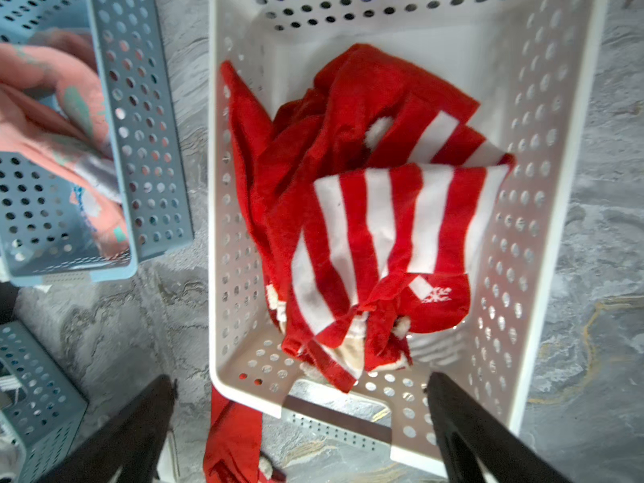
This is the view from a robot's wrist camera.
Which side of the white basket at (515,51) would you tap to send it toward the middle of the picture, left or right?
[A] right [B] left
A
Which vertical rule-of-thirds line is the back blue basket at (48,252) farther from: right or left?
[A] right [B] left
A
